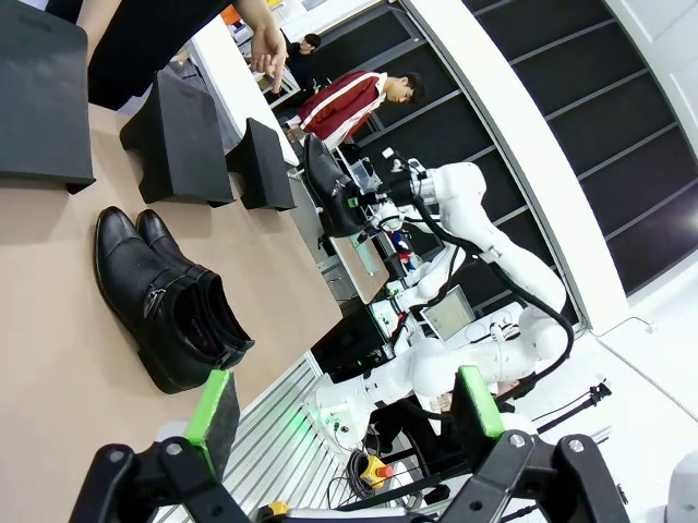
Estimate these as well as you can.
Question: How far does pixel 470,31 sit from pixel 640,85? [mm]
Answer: 2241 millimetres.

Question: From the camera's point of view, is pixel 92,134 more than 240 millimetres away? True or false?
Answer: True.

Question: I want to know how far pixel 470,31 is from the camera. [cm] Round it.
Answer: 400 centimetres.

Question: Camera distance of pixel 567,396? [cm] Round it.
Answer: 337 centimetres.

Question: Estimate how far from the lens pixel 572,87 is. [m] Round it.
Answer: 3.79 metres.

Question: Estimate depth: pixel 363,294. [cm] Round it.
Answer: 225 centimetres.

